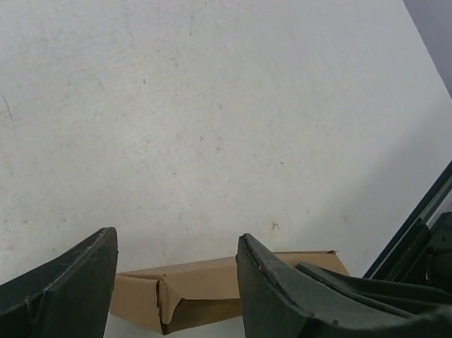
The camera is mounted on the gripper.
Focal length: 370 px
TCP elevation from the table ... 11.5 cm
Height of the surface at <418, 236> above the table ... 0.0 cm
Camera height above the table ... 24.7 cm
